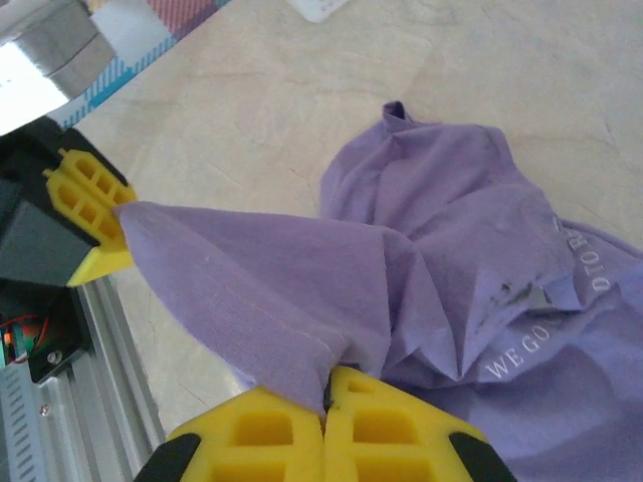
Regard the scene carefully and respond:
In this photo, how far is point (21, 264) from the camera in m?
0.180

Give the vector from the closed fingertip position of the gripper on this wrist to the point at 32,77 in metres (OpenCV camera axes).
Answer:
(-0.095, -0.089, 0.036)

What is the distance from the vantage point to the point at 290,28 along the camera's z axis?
50.7 cm

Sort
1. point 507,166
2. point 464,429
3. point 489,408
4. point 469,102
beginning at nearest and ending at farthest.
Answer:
point 464,429
point 489,408
point 507,166
point 469,102

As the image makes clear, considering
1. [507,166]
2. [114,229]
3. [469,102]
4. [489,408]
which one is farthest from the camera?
[469,102]

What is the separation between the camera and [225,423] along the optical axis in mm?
68

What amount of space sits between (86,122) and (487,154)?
565mm

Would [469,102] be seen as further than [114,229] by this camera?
Yes

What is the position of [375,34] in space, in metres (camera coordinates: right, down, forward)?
(0.067, -0.238, 0.449)

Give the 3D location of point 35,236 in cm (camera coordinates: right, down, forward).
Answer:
(-12.2, -0.3, 16.9)

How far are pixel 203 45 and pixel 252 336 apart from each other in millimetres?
580

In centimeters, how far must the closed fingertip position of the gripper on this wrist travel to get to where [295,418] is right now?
2.4

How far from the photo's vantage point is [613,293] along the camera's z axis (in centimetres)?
22.4

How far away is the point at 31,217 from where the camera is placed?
0.533ft

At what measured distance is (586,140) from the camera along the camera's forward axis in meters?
0.317

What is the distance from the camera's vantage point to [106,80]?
0.622 m

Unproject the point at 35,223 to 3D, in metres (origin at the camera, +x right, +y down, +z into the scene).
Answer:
(-0.119, -0.008, 0.165)

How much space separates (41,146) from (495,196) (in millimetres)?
239

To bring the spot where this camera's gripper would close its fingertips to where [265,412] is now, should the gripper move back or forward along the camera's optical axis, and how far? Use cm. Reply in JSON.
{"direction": "back", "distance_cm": 2.1}

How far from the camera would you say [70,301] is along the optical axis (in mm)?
424

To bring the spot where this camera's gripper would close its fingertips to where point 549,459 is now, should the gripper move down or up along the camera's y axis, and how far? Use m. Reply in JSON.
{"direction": "down", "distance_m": 0.078}

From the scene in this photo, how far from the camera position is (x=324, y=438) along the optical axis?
63 mm

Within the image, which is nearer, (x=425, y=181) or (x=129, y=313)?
(x=425, y=181)

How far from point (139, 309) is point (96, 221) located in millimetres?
239

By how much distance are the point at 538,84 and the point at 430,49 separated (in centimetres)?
11.7

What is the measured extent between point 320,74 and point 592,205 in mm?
305

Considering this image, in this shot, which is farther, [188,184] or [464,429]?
[188,184]
